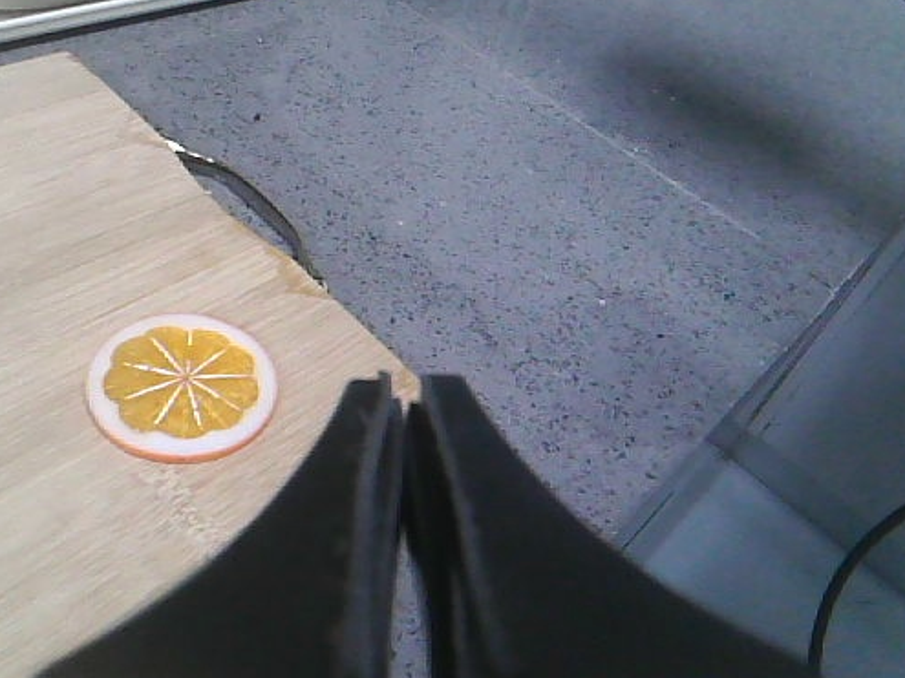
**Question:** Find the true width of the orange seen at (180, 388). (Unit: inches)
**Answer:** roughly 2.2in

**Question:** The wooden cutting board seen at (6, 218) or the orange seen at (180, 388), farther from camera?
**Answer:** the wooden cutting board

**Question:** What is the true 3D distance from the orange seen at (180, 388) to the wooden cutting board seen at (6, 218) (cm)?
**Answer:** roughly 10.2cm

